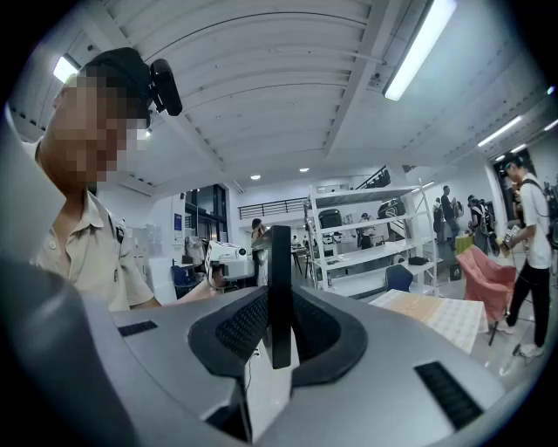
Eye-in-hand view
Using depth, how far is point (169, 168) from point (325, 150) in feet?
9.6 ft.
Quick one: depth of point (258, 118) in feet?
4.7 ft.
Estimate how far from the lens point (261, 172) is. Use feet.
7.6 ft.
